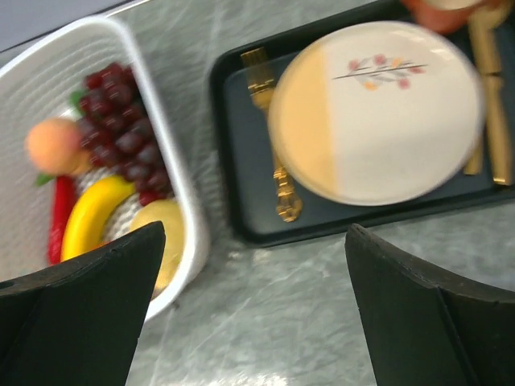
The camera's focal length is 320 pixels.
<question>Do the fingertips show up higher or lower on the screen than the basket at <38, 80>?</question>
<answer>Lower.</answer>
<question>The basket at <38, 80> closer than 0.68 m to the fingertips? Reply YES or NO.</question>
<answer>YES.</answer>
